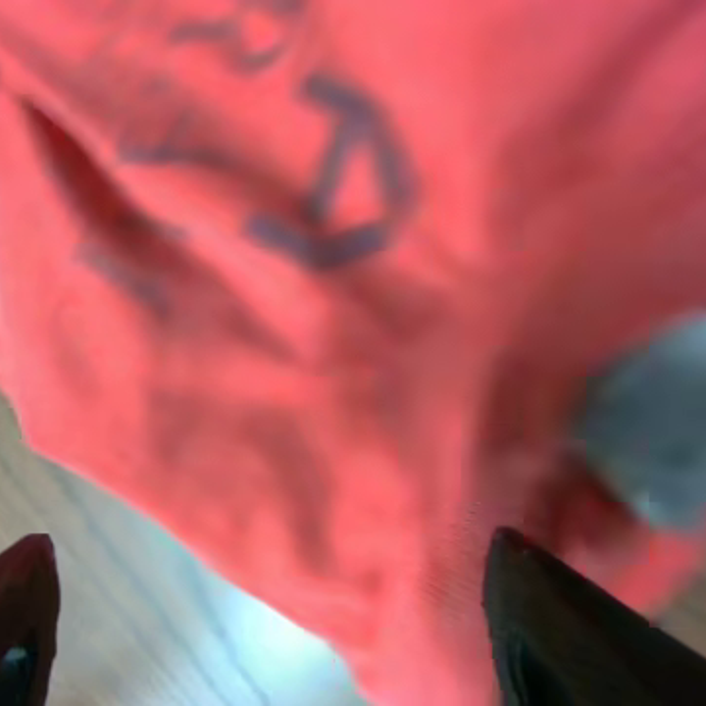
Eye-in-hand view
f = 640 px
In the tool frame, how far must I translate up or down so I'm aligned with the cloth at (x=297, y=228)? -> up 30 mm
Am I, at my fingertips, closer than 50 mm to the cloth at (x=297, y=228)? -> no
